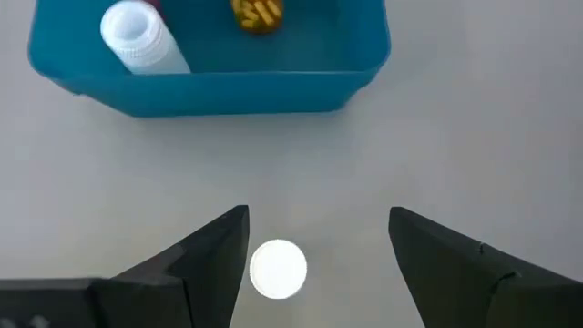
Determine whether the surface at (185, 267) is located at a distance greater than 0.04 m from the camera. yes
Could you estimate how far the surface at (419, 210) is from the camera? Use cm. The surface at (419, 210) sits about 19.9 cm away.
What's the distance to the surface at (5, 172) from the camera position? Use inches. 7.6 in from the camera.
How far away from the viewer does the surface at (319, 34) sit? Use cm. About 22.5 cm.
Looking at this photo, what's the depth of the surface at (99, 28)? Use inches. 7.6 in, roughly.
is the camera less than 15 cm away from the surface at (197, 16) no
